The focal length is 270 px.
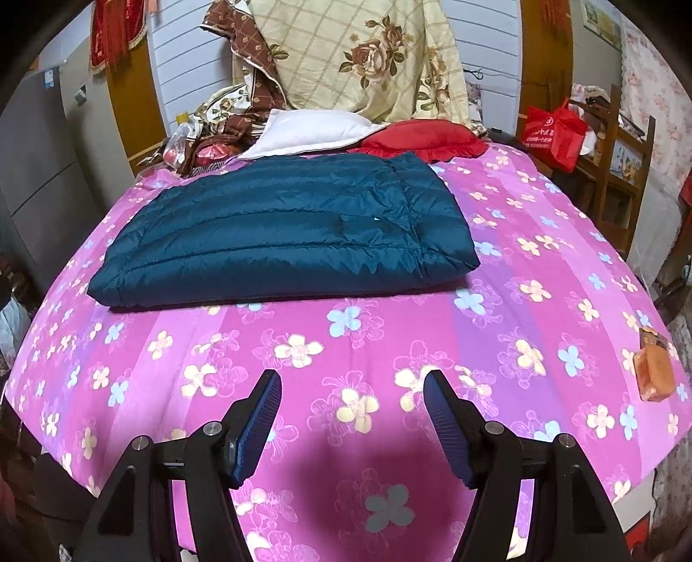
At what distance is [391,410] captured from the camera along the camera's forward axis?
20.9cm

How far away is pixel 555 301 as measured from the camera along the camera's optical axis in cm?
26.7

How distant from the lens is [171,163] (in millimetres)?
812

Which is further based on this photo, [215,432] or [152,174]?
[152,174]

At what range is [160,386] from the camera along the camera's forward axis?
0.756 feet

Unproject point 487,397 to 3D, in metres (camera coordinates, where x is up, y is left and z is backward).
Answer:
(-0.081, -0.124, -0.205)

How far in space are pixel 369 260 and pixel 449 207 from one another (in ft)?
0.39

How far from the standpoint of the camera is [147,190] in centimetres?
72.4

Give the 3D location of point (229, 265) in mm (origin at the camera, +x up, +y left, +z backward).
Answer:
(44, 126, -260)

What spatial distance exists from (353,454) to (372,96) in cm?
109.0

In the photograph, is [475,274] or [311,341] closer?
[311,341]

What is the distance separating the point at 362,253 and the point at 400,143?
49.7cm

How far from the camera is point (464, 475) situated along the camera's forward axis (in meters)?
0.06

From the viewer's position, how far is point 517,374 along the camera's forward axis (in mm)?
215

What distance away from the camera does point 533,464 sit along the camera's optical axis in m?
0.06

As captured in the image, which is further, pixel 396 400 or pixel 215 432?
pixel 396 400

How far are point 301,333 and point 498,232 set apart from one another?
340 mm

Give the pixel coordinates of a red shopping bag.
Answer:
(554,130)

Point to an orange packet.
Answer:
[653,368]
